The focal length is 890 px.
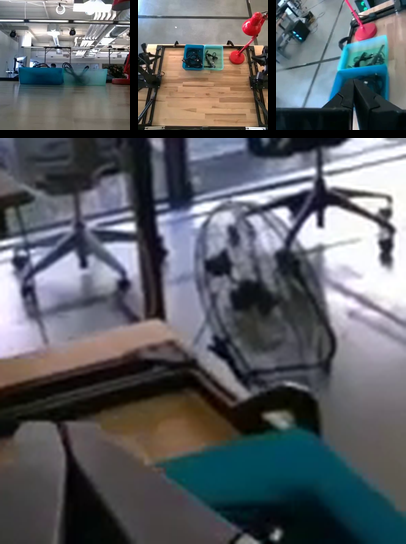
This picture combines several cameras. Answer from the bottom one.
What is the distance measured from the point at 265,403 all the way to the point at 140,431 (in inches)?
4.96

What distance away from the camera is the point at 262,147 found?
3689mm

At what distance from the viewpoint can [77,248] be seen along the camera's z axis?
355.1 centimetres

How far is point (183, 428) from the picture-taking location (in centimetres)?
91.1

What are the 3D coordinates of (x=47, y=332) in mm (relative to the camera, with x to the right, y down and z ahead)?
(-559, -28, 3151)

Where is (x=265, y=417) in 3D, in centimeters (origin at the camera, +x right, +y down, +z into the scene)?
(5.4, 7.2, 88.5)

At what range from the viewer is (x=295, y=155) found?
3614mm

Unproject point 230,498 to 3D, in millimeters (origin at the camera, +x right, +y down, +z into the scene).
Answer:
(18, 129, 755)

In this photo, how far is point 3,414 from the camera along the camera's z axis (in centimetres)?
92.5

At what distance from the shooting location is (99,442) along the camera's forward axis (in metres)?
0.099

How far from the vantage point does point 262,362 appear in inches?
103.11

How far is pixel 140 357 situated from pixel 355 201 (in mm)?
3010

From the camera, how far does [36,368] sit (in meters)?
1.021

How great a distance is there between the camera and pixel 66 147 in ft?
11.701
